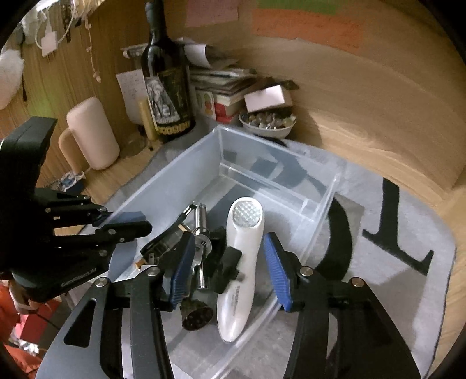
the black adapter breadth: 21 millimeters.
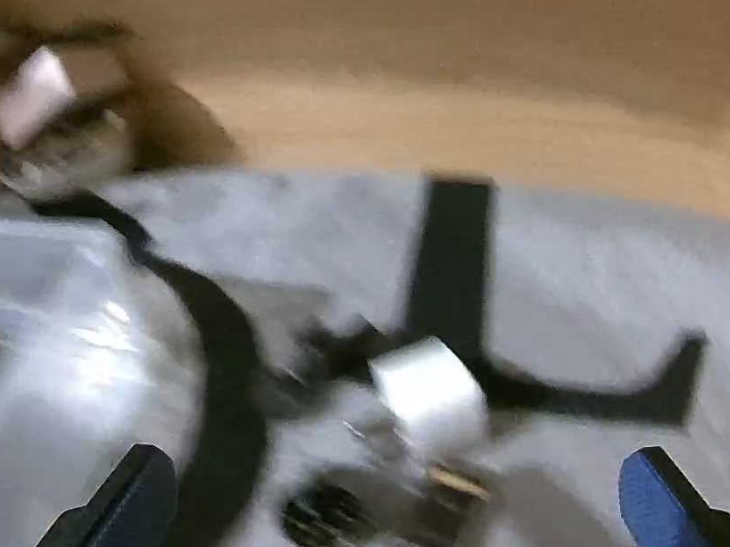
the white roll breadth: 31 millimeters.
